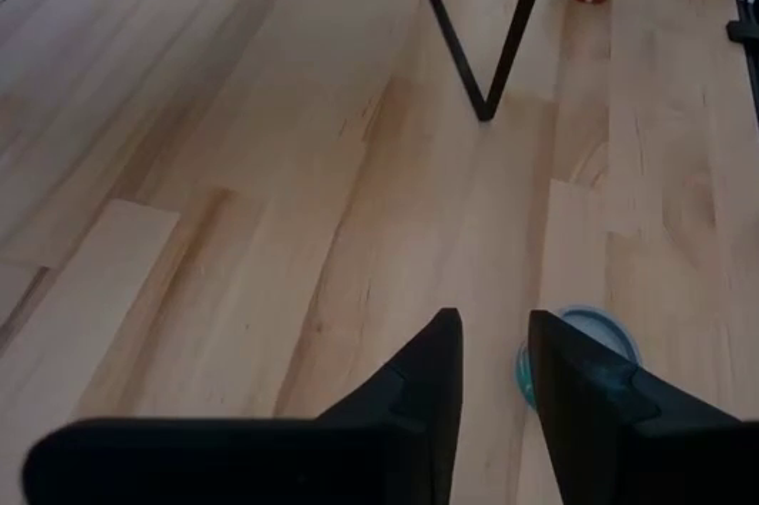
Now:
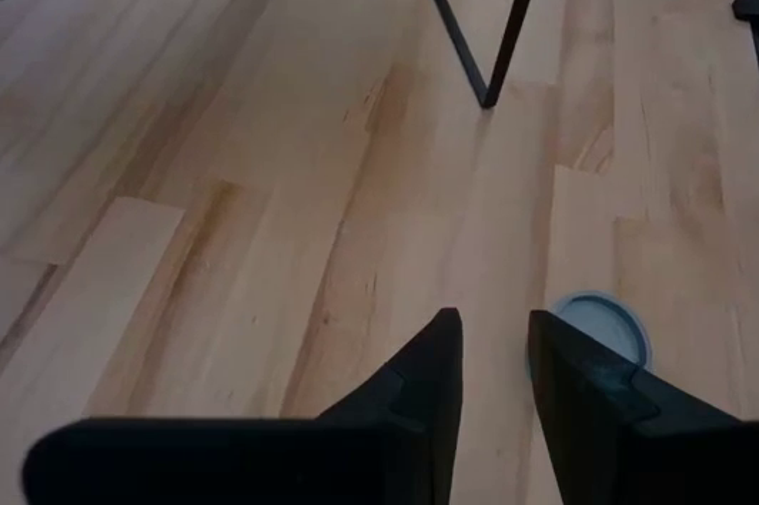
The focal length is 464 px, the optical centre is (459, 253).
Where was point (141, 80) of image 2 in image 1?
[141, 84]
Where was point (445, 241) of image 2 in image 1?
[440, 252]
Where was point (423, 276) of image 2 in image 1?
[416, 286]
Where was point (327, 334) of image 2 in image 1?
[319, 343]
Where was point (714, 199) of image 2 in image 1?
[706, 216]
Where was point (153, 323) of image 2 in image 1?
[144, 327]
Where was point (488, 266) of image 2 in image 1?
[482, 277]
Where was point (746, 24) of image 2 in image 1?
[740, 46]
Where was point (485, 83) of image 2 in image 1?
[483, 97]
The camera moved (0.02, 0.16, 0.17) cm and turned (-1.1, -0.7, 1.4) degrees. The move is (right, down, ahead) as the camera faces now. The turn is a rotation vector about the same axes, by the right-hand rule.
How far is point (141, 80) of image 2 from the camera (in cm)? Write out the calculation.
In image 1: (141, 84)
Lens distortion: small
Without the rotation = (141, 84) rotated by (1.1, 0.7, -1.4) degrees = (143, 83)
Shift in y = 83 - 80 = 3 px, too small to triangulate
Depth by eye ≈ 31.8 cm
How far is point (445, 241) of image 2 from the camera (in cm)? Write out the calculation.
In image 1: (440, 252)
Lens distortion: small
Without the rotation = (440, 252) rotated by (1.1, 0.7, -1.4) degrees = (446, 243)
Shift in y = 243 - 241 = 2 px, too small to triangulate
Depth by eye ≈ 30.5 cm
